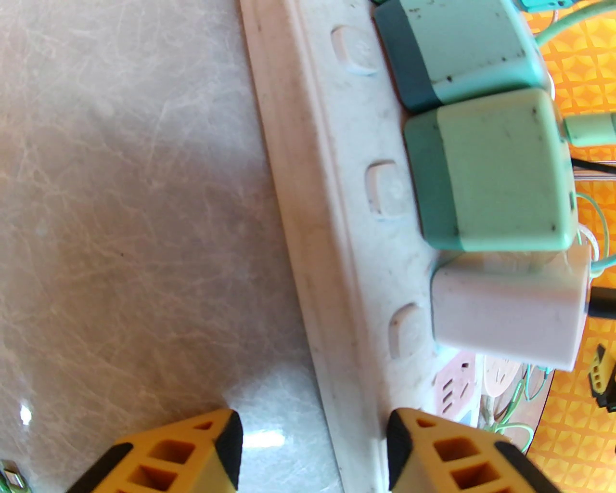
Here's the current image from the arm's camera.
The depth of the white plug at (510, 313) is 7.5 centimetres.
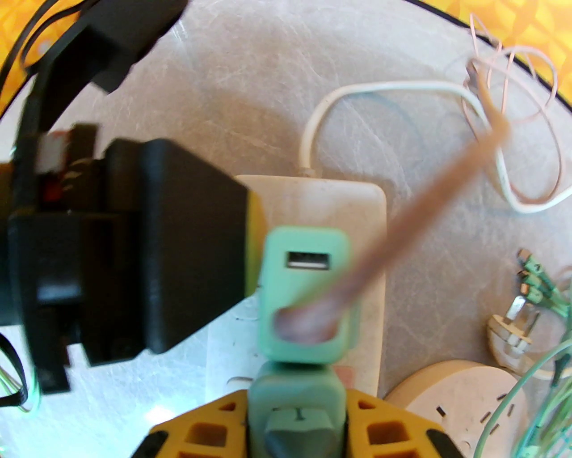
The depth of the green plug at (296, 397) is 7.1 centimetres.
